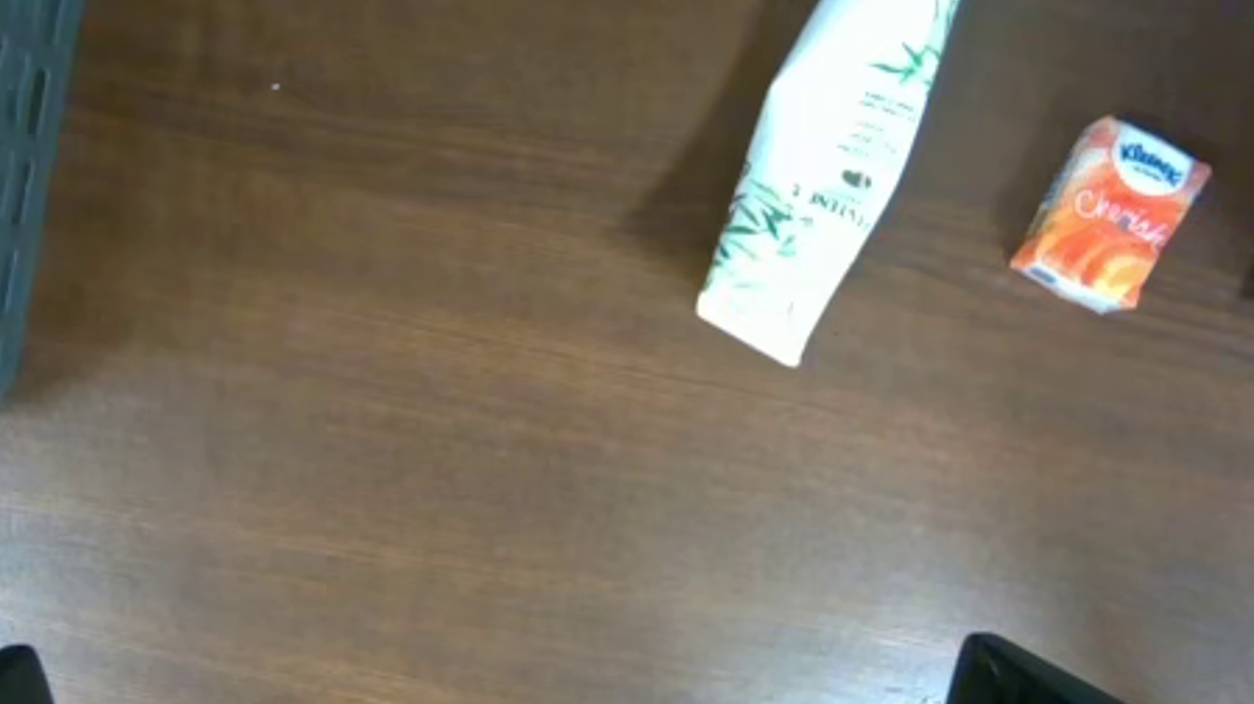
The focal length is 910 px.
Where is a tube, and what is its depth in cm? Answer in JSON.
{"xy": [861, 65], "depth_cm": 38.4}
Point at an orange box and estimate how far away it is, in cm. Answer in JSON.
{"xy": [1129, 185], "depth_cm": 39.8}
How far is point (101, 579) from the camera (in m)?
0.417
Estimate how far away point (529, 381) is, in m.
0.421
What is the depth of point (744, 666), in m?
0.432
